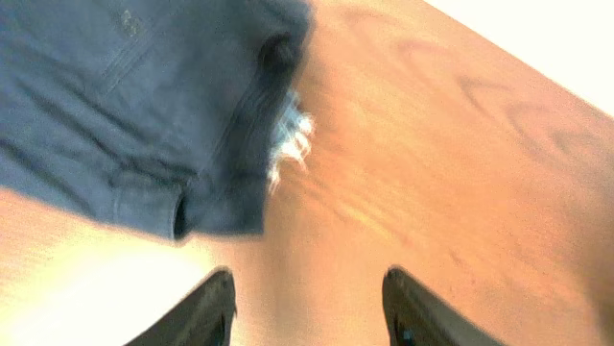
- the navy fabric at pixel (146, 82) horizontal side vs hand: left
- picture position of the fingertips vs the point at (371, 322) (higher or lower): higher
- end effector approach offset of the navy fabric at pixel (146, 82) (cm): 19.6
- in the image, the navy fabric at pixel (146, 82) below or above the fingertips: above
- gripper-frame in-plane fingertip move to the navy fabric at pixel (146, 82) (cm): left: 13.7 and up: 2.6
